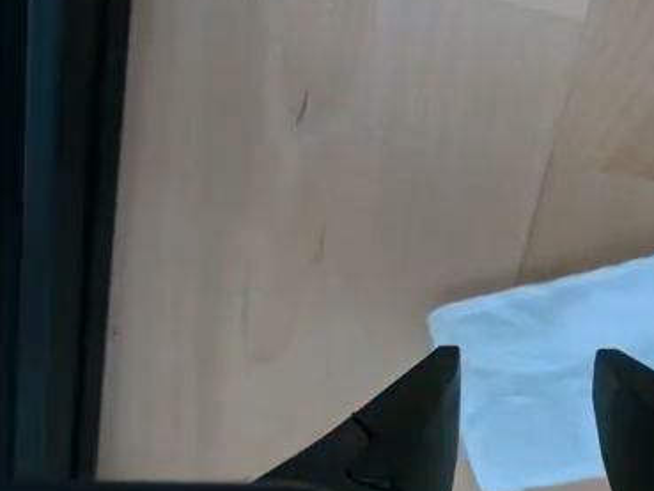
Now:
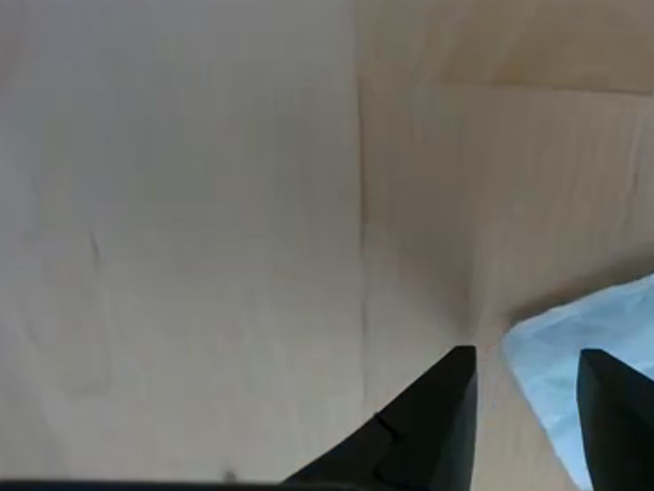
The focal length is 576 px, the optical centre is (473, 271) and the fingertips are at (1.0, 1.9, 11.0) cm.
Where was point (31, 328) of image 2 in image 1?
[244, 303]
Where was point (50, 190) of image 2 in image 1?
[310, 203]
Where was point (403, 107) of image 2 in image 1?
[574, 181]
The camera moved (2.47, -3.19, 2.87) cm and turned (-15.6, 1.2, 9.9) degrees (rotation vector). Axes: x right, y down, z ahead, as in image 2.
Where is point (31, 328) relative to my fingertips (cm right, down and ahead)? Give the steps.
In image 1: (244, 303)
Lens distortion: small
Corrected for the turn = (244, 303) rotated by (15.6, -1.2, -9.9) degrees = (222, 186)
Disparity in x = 222 - 31 = 191 px
Pixels from centre = 222 - 473 = -251 px
Depth = (focal length · move right - pixels from centre · move ahead) / disparity = (576 · 2.47 - (-251) · 2.87) / 191 = (1422.72 - (-720.37)) / 191 = 2143.09 / 191 = 11.2 cm
Right of the camera = (x - centre x) · depth / focal length = (31 - 473) · 11.2 / 576 = -8.6 cm
Down from the camera = (y - centre y) · depth / focal length = (328 - 271) · 11.2 / 576 = 1.1 cm
Offset = (right, down, depth) - fingertips = (-8.6, 1.1, 11.2) - (1.0, 1.9, 11.0) = (-9.6, -0.8, 0.2) cm
Would closing now pinch that exact spot? no
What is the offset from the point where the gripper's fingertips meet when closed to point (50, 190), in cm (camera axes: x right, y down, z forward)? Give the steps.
In image 1: (310, 203)
Lens distortion: small
Corrected for the turn = (310, 203) rotated by (15.6, -1.2, -9.9) degrees = (261, 68)
Disparity in x = 261 - 50 = 211 px
Pixels from centre = 261 - 473 = -212 px
Depth = (focal length · move right - pixels from centre · move ahead) / disparity = (576 · 2.47 - (-212) · 2.87) / 211 = (1422.72 - (-608.44)) / 211 = 2031.16 / 211 = 9.6 cm
Right of the camera = (x - centre x) · depth / focal length = (50 - 473) · 9.6 / 576 = -7.0 cm
Down from the camera = (y - centre y) · depth / focal length = (190 - 271) · 9.6 / 576 = -1.4 cm
Offset = (right, down, depth) - fingertips = (-7.0, -1.4, 9.6) - (1.0, 1.9, 11.0) = (-8.0, -3.3, -1.4) cm
Would closing now pinch that exact spot? no
